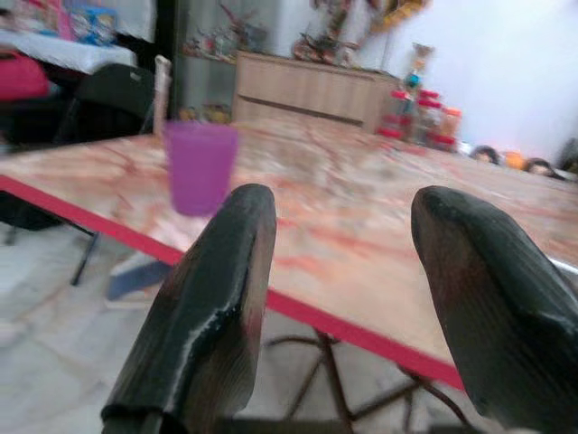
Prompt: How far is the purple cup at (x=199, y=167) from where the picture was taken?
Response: 33.5 cm

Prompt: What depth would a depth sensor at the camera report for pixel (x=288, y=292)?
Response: 27.5 cm

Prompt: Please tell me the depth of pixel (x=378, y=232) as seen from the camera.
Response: 40.6 cm

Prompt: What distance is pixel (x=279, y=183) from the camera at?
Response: 50.5 cm

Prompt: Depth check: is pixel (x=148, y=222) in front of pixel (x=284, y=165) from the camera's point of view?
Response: Yes

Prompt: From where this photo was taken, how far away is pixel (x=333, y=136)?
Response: 90.7 cm

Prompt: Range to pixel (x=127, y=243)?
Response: 32.6 cm

